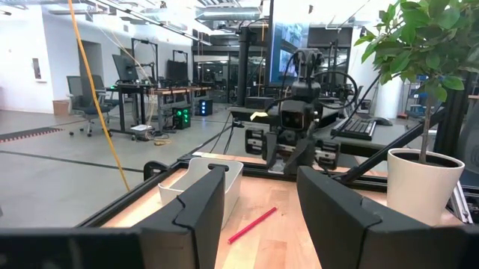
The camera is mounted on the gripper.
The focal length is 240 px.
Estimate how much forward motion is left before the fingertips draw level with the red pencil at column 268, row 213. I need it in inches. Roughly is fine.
14 in.

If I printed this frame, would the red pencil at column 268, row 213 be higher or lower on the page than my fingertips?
Lower.

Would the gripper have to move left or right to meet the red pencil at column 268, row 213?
Right.

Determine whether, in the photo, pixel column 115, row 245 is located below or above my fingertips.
Below.

